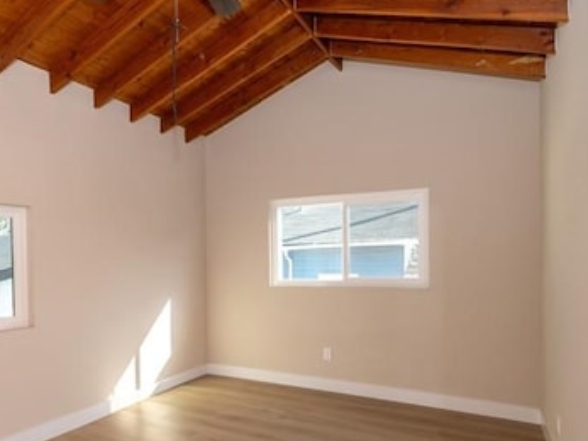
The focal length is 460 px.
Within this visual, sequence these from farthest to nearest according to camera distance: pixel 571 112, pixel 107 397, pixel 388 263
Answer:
1. pixel 388 263
2. pixel 107 397
3. pixel 571 112

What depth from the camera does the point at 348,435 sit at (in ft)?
11.9

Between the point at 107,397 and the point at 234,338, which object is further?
the point at 234,338

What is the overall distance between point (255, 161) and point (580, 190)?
332 centimetres

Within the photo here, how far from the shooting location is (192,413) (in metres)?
4.00

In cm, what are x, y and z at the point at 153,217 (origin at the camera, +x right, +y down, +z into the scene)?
(-148, -2, 467)

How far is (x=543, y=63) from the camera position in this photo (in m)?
3.77

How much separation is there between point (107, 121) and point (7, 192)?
50.7 inches

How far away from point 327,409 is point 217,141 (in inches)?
126

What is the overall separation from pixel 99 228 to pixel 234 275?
5.90ft

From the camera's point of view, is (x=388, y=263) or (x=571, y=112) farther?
(x=388, y=263)

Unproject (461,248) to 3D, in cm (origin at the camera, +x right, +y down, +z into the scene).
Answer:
(144, 27, 442)

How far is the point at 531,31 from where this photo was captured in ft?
11.3

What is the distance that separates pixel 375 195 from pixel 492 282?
129 cm

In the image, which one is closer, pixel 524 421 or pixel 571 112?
pixel 571 112

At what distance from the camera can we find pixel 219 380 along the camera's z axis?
16.6 feet

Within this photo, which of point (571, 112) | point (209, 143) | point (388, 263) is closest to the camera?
point (571, 112)

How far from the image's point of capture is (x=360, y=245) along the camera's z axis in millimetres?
4829

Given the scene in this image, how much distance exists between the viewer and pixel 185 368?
5003 millimetres

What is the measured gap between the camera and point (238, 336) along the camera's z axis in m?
5.25

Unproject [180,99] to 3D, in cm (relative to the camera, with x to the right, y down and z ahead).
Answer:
(-115, -118, 460)

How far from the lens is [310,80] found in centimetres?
511

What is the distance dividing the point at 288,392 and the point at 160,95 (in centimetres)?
320
